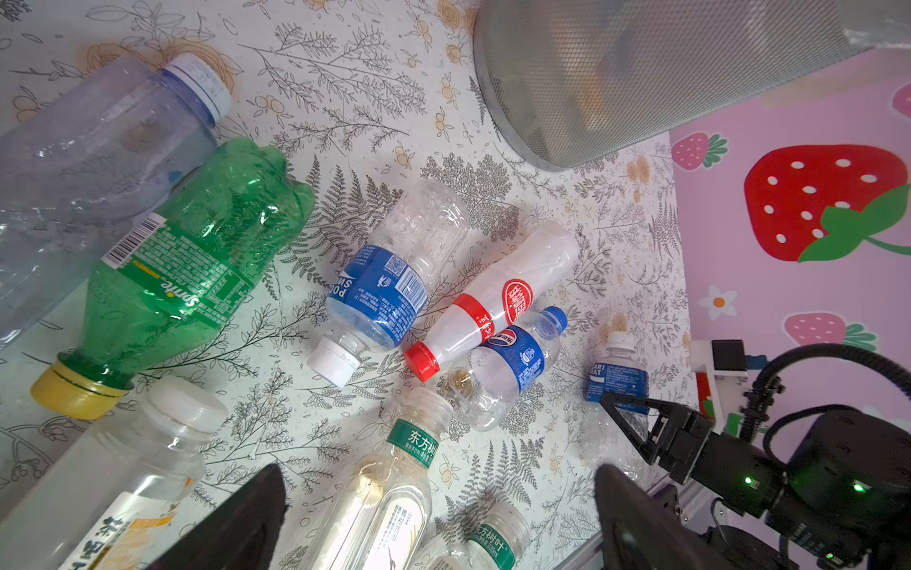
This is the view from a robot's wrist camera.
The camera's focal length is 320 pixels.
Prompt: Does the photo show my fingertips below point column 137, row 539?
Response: No.

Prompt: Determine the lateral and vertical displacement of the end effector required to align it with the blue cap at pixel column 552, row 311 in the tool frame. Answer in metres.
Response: You'd move 0.123m right and 0.079m down.

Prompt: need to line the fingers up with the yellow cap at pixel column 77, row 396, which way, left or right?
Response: Pretty sure it's left.

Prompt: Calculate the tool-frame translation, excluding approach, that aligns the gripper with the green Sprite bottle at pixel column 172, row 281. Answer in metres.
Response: Shift 0.132m left and 0.024m up.

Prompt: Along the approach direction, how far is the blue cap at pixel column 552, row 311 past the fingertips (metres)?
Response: The blue cap at pixel column 552, row 311 is 0.242m ahead.

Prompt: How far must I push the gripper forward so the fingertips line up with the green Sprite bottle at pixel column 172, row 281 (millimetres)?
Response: About 85mm, forward only.

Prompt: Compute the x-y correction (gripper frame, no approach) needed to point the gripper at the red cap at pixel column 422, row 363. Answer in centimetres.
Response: You'd move 1.4cm left and 7.7cm down.

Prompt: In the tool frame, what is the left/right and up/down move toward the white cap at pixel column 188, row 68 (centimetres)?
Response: Shift 14.2cm left and 11.7cm up.

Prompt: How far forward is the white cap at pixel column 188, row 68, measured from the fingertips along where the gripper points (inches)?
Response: Roughly 6.3in ahead of the tips.

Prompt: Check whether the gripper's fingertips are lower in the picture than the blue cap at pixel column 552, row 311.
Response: Yes.

